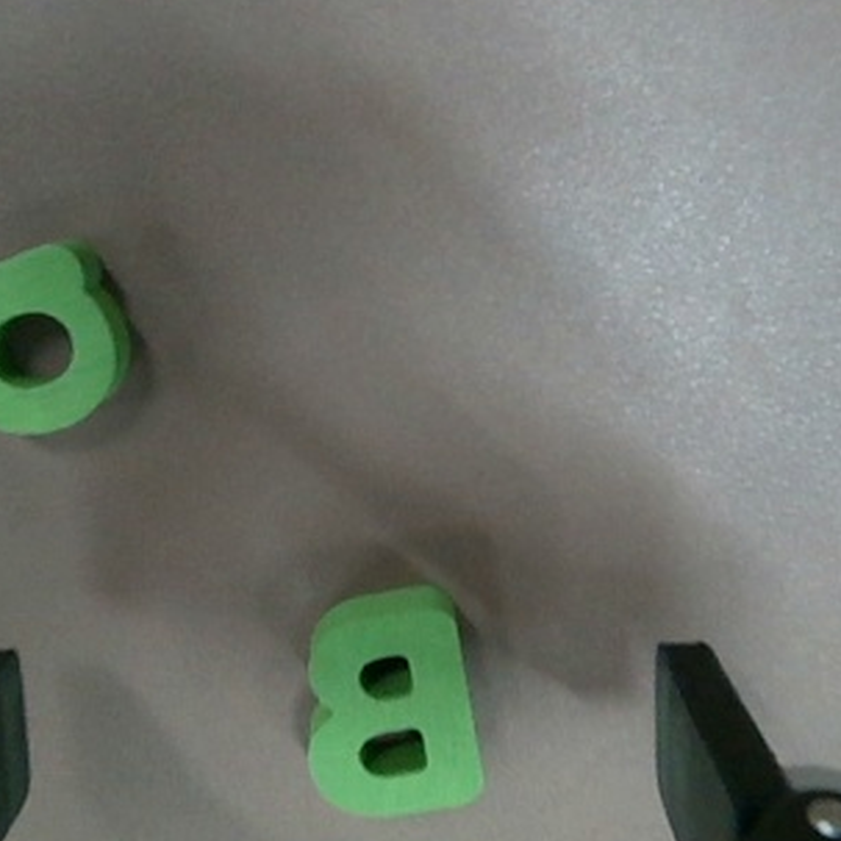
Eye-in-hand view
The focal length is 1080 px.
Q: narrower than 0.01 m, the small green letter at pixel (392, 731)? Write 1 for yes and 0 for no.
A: 0
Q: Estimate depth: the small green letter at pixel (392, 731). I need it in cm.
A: Roughly 15.4 cm.
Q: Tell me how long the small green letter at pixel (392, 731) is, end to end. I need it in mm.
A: I make the small green letter at pixel (392, 731) about 32 mm.
